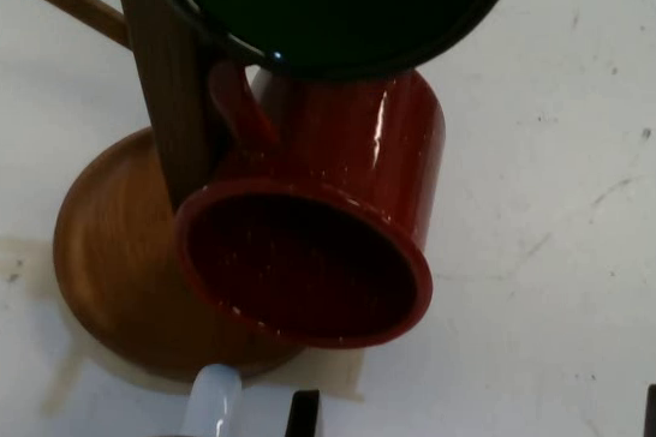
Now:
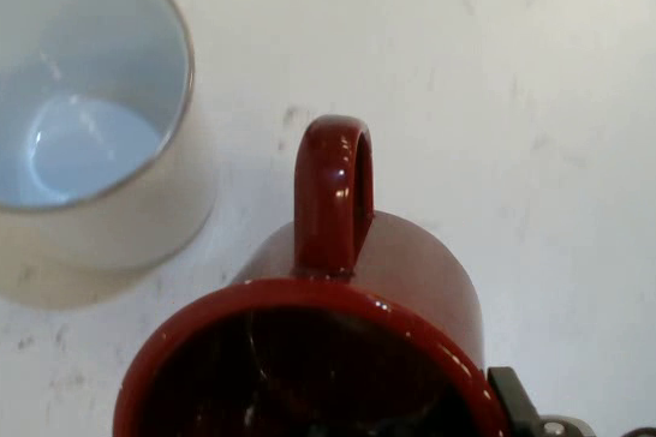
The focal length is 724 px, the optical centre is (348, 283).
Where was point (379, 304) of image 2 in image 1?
moved
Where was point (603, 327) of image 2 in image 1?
out of view
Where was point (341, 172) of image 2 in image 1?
moved
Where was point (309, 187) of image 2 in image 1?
moved
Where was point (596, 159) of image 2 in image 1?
out of view
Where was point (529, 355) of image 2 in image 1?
out of view
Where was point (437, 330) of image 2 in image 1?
moved
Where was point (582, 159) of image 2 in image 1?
out of view
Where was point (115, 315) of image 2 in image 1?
out of view
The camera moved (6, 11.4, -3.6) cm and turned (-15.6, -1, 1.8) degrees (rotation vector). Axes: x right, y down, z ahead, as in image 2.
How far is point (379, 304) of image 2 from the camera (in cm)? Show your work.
Match in image 1: it moved, so can't triangulate
Depth by eye ≈ 13.4 cm
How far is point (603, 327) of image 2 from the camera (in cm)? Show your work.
Match in image 1: out of view, so can't triangulate
Depth by eye ≈ 33.5 cm
